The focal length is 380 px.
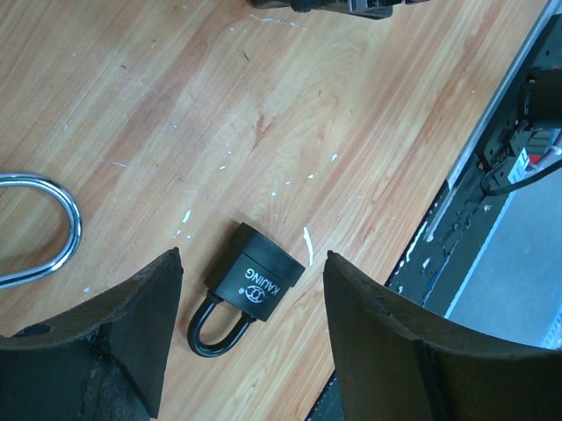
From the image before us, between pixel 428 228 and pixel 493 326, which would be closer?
pixel 428 228

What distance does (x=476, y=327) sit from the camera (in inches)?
19.86

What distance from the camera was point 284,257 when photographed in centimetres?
24.8

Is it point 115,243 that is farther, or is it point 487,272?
point 487,272

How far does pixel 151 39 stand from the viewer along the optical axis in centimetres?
20.0

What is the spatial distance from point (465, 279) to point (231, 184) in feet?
1.117

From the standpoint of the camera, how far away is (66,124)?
0.183 m

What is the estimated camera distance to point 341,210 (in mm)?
313

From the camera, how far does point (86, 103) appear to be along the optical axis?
18.7 centimetres

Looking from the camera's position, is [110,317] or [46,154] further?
[46,154]

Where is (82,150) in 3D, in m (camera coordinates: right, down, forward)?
(-0.103, -0.031, 0.190)

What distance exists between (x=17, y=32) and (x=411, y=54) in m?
0.284

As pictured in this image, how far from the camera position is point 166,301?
0.118 m

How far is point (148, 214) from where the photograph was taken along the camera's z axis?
218 millimetres

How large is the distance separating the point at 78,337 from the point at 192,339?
0.184 metres

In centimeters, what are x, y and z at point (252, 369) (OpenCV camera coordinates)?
(-2.2, 12.4, 29.2)

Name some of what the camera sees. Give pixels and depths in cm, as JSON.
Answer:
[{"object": "black padlock", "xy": [255, 279], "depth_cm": 24.2}]

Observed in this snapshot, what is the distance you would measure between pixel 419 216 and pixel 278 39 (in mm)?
223
